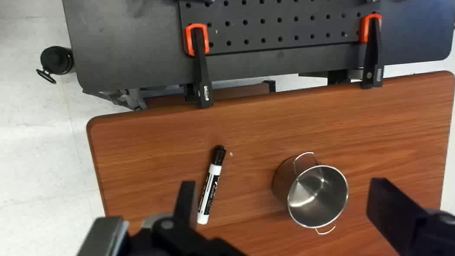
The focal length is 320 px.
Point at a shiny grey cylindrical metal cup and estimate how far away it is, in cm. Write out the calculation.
Location: (310, 184)
Edges: (277, 168), (341, 212)
Size in pixels = sqrt((341 - 277)**2 + (212 - 168)**2) = 78 px
Actual size ~ 12.6 cm
Depth = focal length * actual size / size in pixels = 320 * 12.6 / 78 = 51.7 cm
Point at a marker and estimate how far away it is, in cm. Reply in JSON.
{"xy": [212, 180], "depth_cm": 47.5}
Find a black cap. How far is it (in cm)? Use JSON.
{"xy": [220, 151], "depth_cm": 46.2}
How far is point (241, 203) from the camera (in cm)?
50.8
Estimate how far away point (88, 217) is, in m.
1.252
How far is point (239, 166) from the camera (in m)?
0.488
